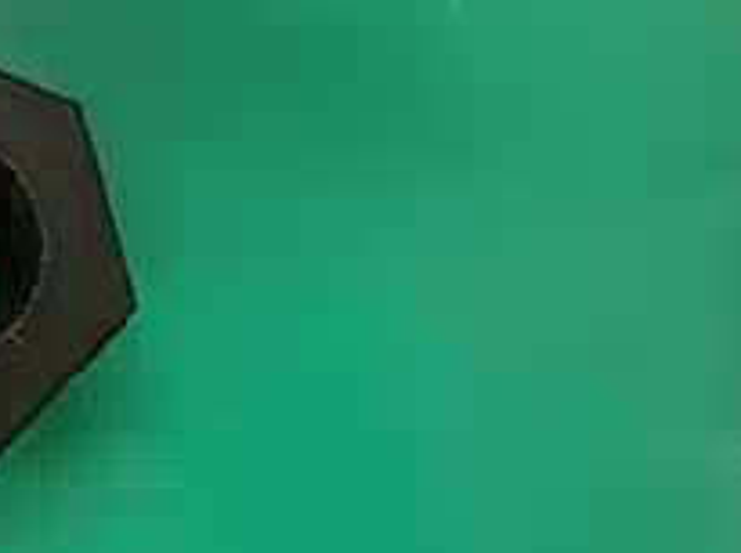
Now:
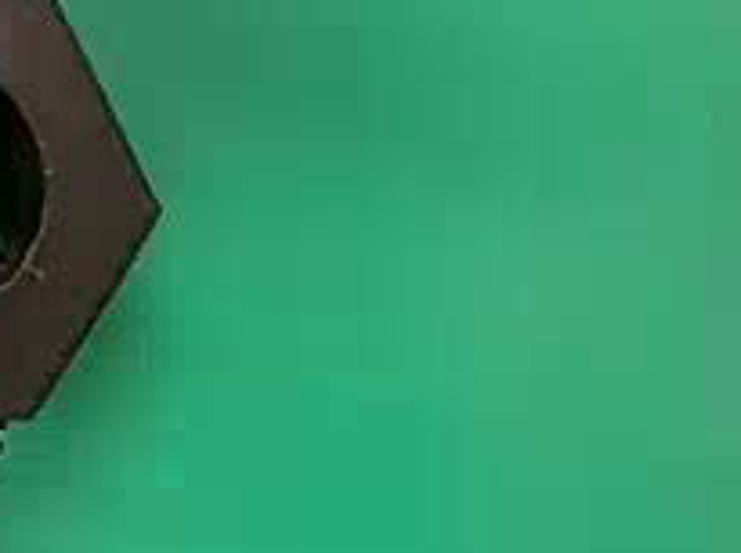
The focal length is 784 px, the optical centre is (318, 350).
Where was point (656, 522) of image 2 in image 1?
[587, 532]
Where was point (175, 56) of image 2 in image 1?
[138, 100]
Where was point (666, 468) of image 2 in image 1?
[597, 481]
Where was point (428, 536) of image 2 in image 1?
[374, 548]
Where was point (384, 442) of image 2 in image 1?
[334, 461]
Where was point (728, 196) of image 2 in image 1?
[657, 228]
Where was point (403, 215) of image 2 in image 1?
[352, 248]
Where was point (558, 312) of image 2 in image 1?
[497, 338]
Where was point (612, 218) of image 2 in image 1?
[548, 249]
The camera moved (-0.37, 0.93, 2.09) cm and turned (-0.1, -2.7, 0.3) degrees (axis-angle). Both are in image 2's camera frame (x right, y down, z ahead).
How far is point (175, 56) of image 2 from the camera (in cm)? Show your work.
In image 1: (138, 100)
Lens distortion: small
With the camera's turn undone = (138, 100) rotated by (0.1, 2.7, -0.3) degrees = (175, 102)
Parallax in y = 102 − 56 = 46 px
Pixels from centre = 102 − 350 = -248 px
Depth = (focal length × move down − pixels from centre × move ahead) / parallax = (784 × 0.93 − (-248) × 2.09) / 46 = (729.12 − (-518.32)) / 46 = 1247.44 / 46 = 27.1 cm
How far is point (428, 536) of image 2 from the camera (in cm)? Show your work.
In image 1: (374, 548)
Lens distortion: small
With the camera's turn undone = (374, 548) rotated by (0.1, 2.7, -0.3) degrees = (412, 547)
Parallax in x = 412 − 428 = -16 px
Pixels from centre = 412 − 318 = 94 px
Depth = (focal length × move right − pixels from centre × move ahead) / parallax = (784 × (-0.37) − 94 × 2.09) / (-16) = (-290.08 − 196.46) / (-16) = -486.54 / (-16) = 30.4 cm
